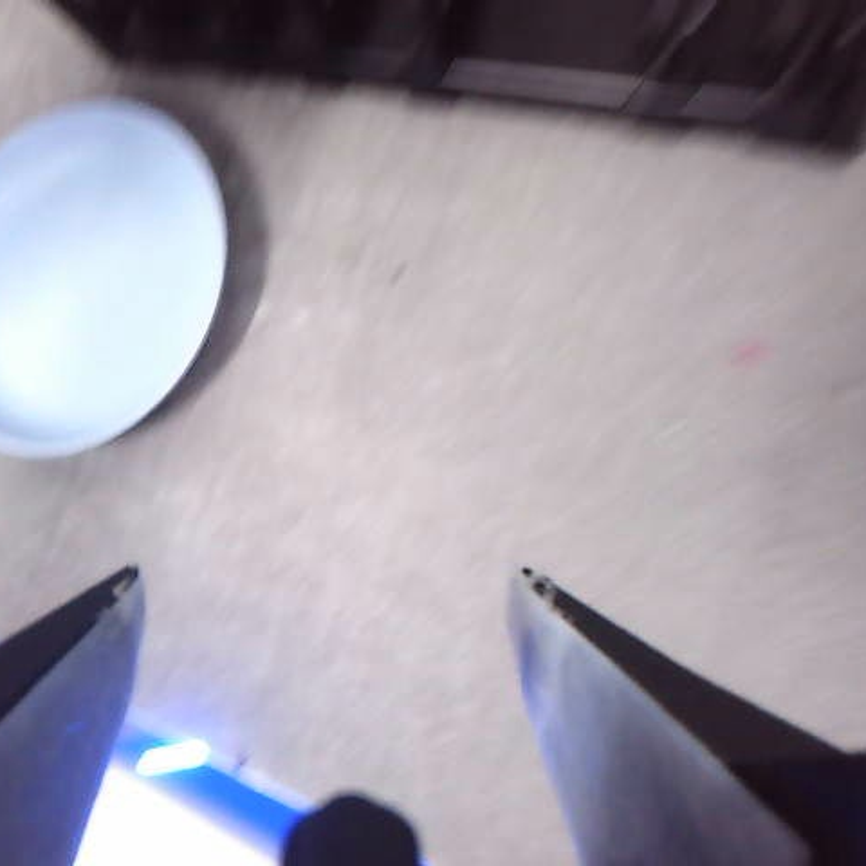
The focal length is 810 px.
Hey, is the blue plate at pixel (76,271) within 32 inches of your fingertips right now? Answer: Yep.
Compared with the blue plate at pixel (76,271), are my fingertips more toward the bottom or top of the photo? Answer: Bottom.
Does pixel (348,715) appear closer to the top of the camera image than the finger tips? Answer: Nope.
